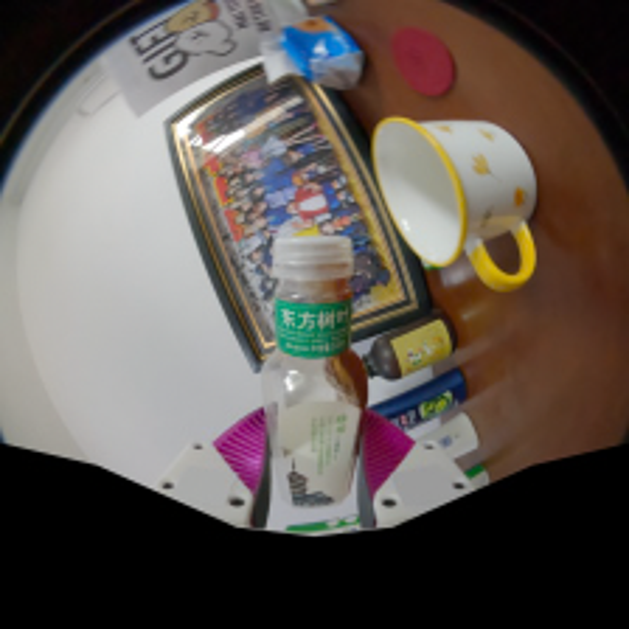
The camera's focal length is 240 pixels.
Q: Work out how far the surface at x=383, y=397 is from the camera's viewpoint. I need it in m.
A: 0.507 m
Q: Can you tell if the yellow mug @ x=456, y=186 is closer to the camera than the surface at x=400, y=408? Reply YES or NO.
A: YES
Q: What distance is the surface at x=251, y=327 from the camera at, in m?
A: 0.436 m
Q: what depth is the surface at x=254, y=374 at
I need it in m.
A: 0.510 m
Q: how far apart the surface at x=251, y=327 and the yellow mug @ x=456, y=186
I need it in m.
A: 0.403 m
